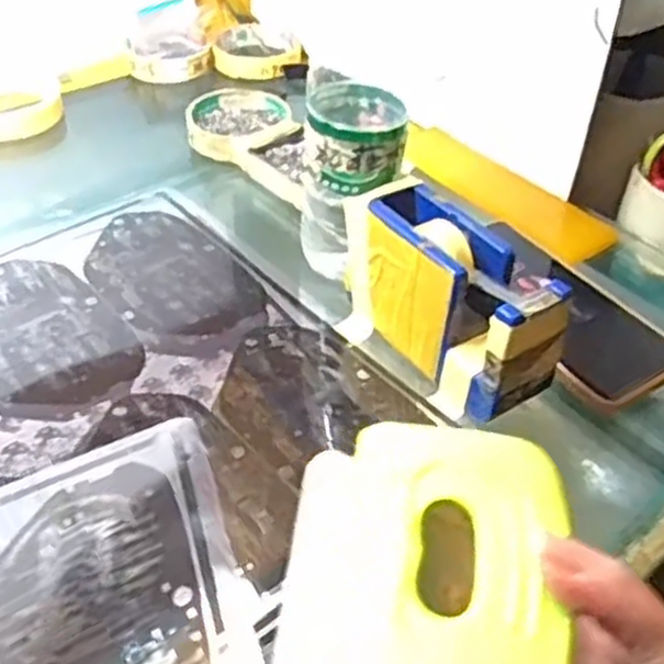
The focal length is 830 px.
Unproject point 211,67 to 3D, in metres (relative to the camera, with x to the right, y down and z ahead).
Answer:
(-0.117, -0.255, 0.789)

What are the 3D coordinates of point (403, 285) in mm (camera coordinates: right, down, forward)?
(40, -26, 473)

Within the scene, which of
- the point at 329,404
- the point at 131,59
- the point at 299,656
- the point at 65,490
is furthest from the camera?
the point at 131,59

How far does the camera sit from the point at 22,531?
13.81 inches

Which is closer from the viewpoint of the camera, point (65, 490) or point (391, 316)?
point (65, 490)

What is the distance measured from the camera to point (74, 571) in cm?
32.9

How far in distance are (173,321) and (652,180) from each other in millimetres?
366

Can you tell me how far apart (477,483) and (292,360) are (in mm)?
217

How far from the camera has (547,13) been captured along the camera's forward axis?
576 mm

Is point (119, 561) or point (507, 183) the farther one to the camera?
point (507, 183)

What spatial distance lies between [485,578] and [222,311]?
11.61 inches

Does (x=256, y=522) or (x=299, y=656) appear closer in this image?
(x=299, y=656)

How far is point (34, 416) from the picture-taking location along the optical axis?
45.3 centimetres

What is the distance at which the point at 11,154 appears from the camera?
2.429ft

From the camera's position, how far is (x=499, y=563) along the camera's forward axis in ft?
0.89

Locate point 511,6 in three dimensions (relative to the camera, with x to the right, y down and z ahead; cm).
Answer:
(13.3, -24.1, 60.6)

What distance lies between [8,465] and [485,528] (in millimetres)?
261

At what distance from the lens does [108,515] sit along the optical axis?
0.34m

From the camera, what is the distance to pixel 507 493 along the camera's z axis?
28.8 cm

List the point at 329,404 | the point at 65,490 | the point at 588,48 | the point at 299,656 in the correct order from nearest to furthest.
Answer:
the point at 299,656 → the point at 65,490 → the point at 329,404 → the point at 588,48

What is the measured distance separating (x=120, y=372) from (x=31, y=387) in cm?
4.9

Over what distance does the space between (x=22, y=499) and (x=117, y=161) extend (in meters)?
0.54

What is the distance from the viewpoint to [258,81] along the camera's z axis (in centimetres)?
77.4
